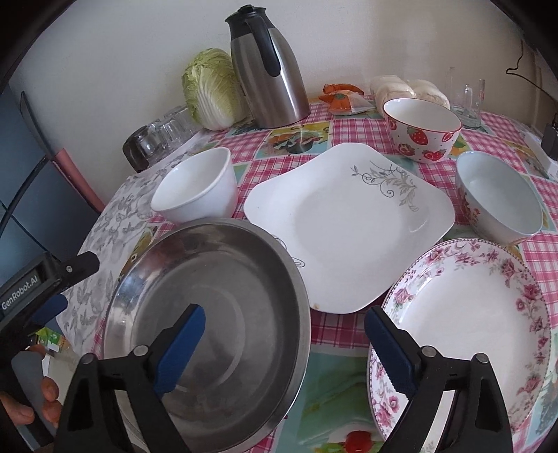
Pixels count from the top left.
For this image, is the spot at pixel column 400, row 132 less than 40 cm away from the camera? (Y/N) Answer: Y
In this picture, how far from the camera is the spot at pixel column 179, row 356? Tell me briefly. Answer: 7.5 cm or so.
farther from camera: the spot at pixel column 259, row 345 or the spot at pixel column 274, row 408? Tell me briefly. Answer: The spot at pixel column 259, row 345, I'd say.
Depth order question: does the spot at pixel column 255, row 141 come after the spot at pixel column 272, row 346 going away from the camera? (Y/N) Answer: Y
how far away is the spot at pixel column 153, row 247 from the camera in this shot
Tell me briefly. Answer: Roughly 22.2 cm.
